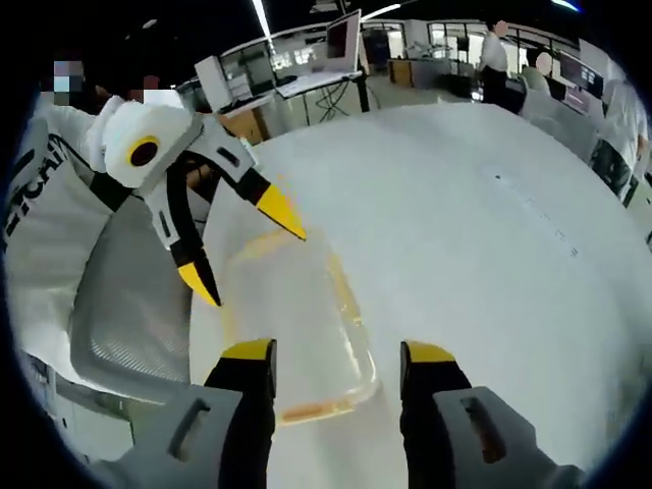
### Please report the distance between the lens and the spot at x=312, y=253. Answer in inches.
Roughly 11.5 in.

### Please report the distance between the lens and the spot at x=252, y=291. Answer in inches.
Roughly 10.7 in.

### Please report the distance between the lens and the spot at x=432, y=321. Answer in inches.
Roughly 8.0 in.

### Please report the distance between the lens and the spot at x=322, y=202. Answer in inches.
Roughly 14.0 in.

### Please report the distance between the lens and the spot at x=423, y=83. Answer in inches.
Roughly 136.4 in.

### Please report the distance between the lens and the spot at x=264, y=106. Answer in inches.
Roughly 64.0 in.

